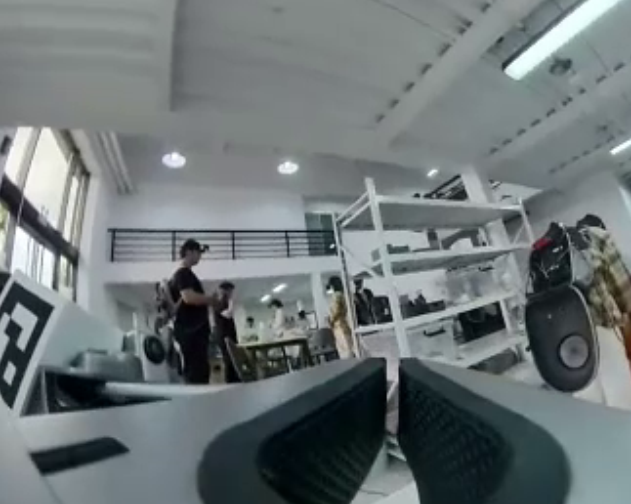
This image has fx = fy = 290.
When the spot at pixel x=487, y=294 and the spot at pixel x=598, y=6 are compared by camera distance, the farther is the spot at pixel x=487, y=294.
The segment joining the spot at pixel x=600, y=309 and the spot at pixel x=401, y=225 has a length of 1.83 metres.
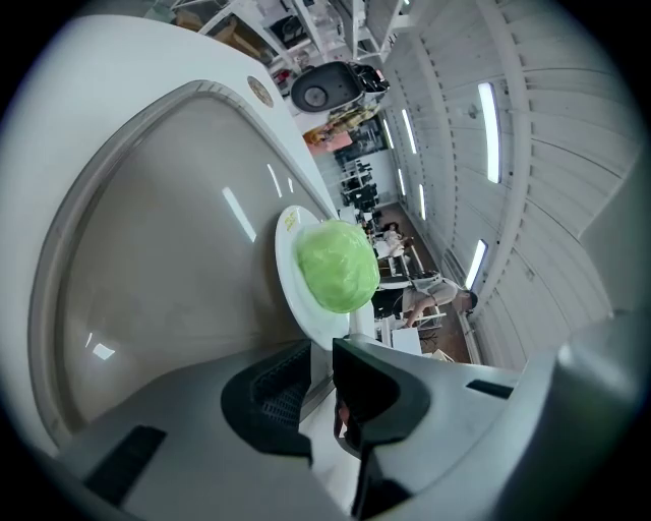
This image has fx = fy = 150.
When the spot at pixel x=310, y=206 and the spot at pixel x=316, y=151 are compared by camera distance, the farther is the spot at pixel x=316, y=151.
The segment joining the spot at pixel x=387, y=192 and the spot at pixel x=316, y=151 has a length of 4.38 metres.
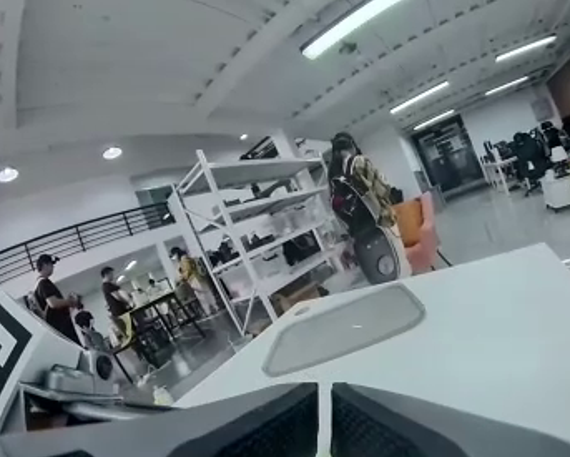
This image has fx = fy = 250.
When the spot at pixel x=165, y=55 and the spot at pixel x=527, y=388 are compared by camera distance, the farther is the spot at pixel x=165, y=55.
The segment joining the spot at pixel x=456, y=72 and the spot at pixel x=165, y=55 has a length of 5.22 metres.
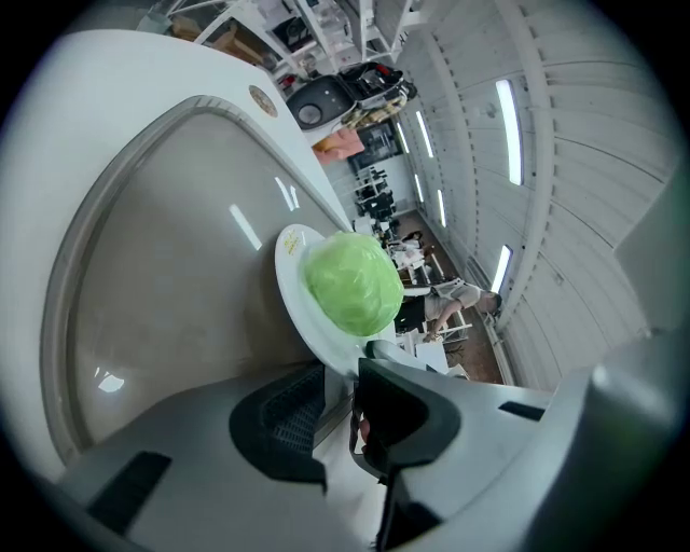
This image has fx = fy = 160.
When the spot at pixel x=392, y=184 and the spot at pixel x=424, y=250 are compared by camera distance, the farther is the spot at pixel x=392, y=184.
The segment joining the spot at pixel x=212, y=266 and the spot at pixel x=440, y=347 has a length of 1.67 metres.
